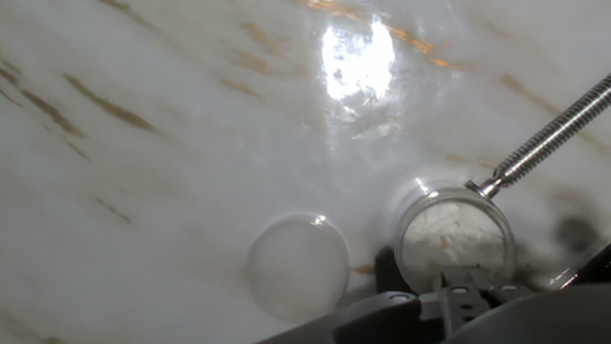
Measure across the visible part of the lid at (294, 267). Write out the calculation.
True span ~ 6.7 cm
Endpoints: (247, 277), (347, 257)
Span in the image = sqrt((347 - 247)**2 + (277 - 257)**2) = 102 px
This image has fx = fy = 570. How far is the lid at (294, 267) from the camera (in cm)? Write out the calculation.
Depth = focal length * true span / span in the image = 570 * 6.7 / 102 = 37.4 cm
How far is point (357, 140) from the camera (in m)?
0.376
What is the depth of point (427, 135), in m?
0.375
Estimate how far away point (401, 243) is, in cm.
31.6
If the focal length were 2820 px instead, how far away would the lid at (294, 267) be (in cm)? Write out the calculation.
Depth = focal length * true span / span in the image = 2820 * 6.7 / 102 = 185.2 cm
